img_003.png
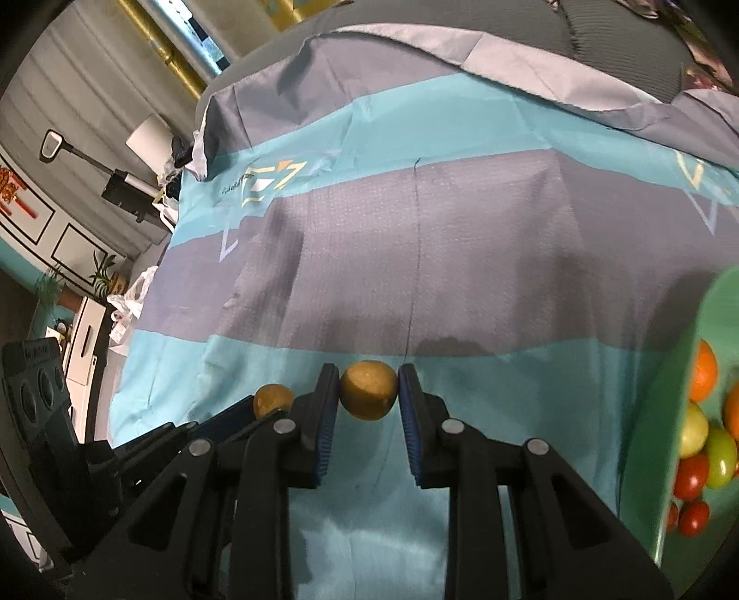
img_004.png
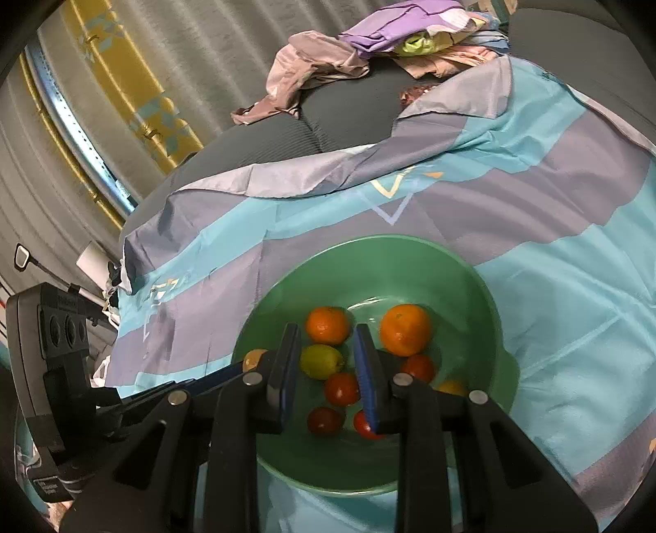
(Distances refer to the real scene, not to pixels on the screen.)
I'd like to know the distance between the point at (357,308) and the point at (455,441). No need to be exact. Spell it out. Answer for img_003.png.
One hundred sixty-two millimetres
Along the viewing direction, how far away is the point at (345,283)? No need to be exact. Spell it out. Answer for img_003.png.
Two hundred forty-one millimetres
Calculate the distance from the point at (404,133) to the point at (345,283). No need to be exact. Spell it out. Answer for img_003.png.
Two hundred eighteen millimetres
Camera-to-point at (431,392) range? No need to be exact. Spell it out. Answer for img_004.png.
Sixty-nine millimetres
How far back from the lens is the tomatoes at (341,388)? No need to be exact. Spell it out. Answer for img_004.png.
One hundred ninety-one millimetres
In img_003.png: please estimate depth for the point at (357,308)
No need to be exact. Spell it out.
Two hundred twenty-five millimetres
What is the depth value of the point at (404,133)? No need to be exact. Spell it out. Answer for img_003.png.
Three hundred ten millimetres
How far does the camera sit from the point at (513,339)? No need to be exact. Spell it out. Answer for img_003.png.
One hundred fifty-eight millimetres
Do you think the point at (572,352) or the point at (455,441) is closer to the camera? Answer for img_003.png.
The point at (455,441)
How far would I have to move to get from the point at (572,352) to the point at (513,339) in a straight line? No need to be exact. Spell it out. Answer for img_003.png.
Forty-one millimetres
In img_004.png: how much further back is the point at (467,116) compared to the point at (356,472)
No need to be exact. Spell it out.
Two hundred thirty-seven millimetres
